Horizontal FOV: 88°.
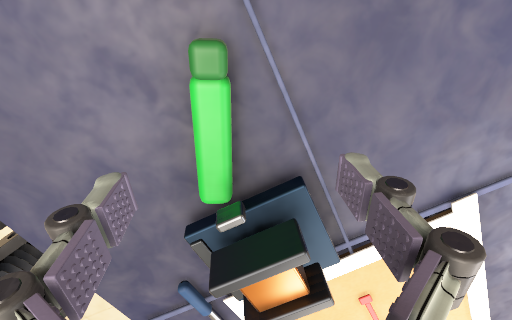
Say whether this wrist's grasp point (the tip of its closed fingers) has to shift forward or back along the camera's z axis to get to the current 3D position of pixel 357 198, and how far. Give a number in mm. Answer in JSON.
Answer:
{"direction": "back", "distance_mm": 20}

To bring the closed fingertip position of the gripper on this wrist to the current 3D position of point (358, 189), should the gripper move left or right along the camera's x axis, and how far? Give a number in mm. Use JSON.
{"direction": "right", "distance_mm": 55}

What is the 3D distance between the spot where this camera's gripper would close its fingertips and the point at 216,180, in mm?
117

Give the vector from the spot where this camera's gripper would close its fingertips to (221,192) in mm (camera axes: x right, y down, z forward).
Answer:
(-24, 21, 120)

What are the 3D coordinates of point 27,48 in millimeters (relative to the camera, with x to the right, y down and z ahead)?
(-180, -88, 208)

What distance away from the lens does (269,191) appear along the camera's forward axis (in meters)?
0.28

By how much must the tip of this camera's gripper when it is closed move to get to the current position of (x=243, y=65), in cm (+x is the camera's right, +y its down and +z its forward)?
(-0.1, -9.2, 9.0)

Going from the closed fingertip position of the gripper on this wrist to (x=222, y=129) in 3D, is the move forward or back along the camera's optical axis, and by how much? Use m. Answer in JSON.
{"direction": "forward", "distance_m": 0.089}

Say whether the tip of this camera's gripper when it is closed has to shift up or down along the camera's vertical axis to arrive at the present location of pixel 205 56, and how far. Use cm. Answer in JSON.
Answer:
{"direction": "up", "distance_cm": 8.7}

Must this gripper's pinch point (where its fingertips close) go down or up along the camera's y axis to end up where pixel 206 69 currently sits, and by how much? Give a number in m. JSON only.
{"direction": "up", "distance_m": 0.079}

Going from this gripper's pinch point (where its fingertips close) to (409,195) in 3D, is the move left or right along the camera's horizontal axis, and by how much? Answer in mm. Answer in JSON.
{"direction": "right", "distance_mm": 70}

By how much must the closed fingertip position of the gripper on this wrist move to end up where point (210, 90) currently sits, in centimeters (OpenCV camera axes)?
(-2.7, -6.6, 7.2)

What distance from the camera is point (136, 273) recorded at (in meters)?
0.34

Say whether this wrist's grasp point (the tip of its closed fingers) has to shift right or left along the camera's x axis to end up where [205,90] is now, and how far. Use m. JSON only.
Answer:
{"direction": "left", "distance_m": 0.030}

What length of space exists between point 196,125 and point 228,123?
2.7 centimetres

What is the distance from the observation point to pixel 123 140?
25.2 cm

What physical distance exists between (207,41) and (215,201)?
14.6 cm

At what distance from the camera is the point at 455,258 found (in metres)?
0.08

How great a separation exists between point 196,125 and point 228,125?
0.03 meters

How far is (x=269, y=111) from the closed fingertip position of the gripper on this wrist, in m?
0.13
